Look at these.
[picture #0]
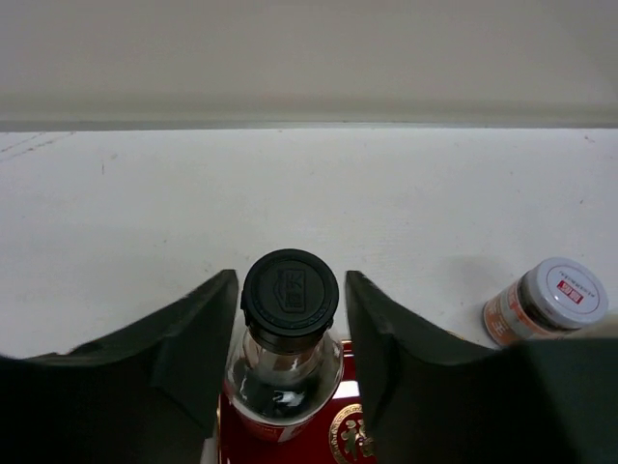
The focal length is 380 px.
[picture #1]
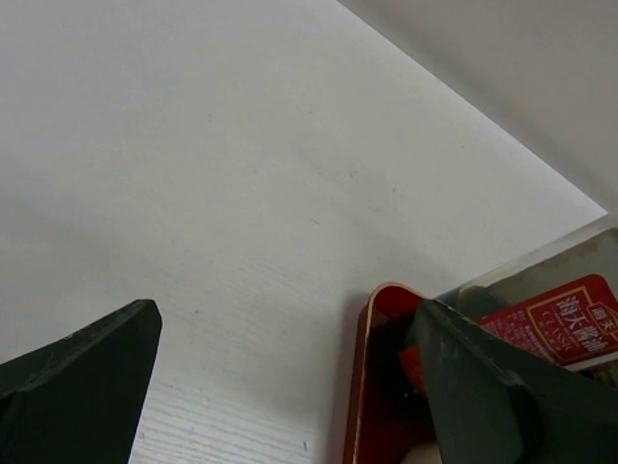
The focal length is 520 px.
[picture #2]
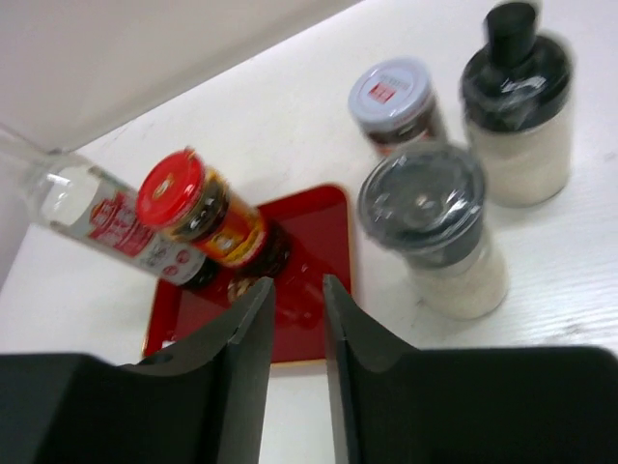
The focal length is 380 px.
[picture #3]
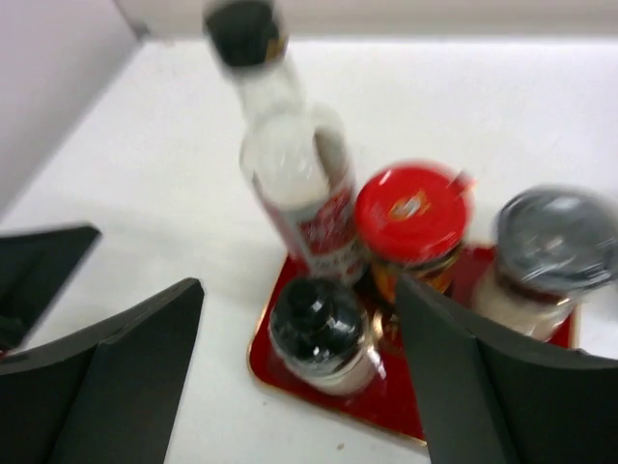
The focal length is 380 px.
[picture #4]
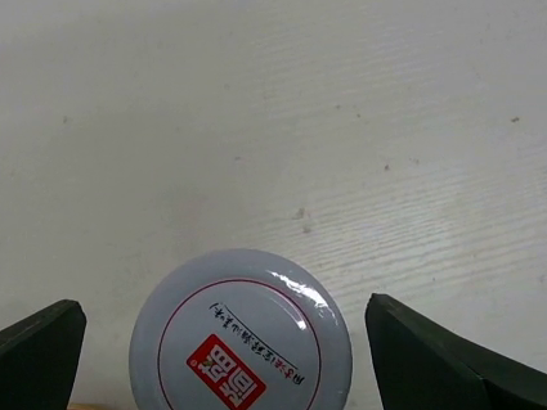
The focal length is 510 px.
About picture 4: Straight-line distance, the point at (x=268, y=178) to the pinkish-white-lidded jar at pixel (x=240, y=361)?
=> ~12.3 cm
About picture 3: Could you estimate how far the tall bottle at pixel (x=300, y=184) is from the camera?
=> ~20.9 cm
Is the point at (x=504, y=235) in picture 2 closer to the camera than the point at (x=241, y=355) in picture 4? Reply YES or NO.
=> NO
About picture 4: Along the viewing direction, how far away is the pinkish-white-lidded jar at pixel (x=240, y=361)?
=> ~13.3 cm
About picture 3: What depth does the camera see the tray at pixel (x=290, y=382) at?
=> ~31.3 cm
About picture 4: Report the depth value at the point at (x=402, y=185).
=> ~23.7 cm
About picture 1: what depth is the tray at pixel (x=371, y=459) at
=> ~29.0 cm
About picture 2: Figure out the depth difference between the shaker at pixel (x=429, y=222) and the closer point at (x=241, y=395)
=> ~9.1 cm
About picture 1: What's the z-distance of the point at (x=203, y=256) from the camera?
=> ~29.4 cm
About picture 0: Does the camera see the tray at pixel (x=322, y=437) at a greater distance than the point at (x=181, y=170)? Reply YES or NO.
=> NO
